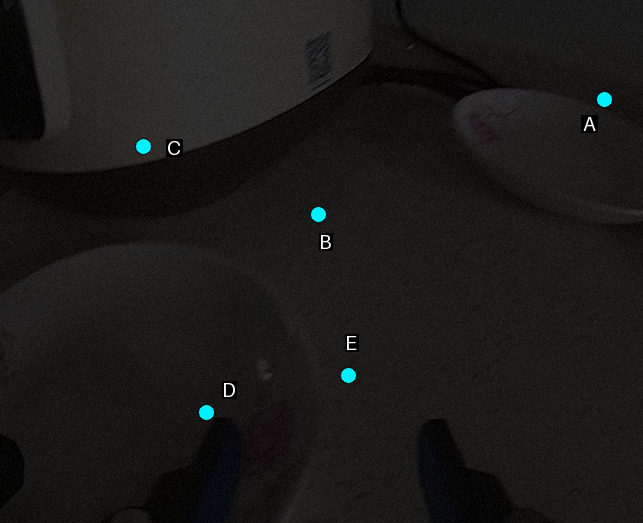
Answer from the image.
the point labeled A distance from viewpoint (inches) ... 13.1
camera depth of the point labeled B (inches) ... 9.3
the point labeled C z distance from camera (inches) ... 7.6
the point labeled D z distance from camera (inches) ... 5.9
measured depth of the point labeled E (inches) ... 6.5
